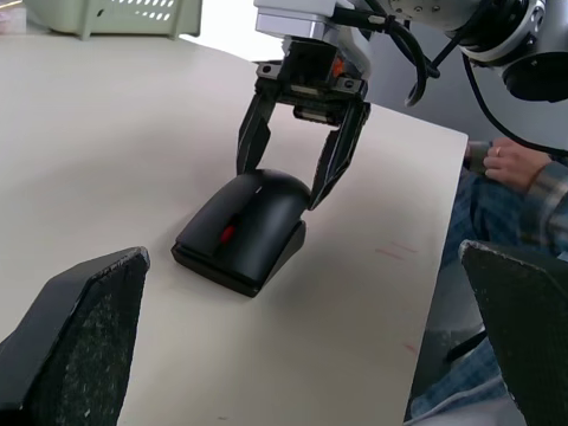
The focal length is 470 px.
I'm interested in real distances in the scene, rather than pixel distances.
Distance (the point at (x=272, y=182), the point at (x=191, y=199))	2.6 inches
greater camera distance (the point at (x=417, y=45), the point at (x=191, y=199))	the point at (x=191, y=199)
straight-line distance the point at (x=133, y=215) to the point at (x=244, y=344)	4.8 inches
